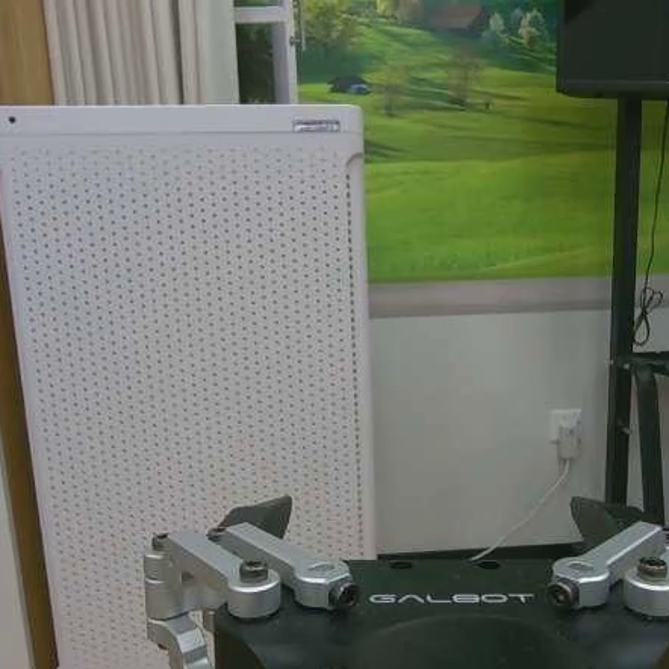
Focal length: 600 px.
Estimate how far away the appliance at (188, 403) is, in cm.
96.0
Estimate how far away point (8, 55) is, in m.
1.046
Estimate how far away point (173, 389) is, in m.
0.955
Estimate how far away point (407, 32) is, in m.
1.379
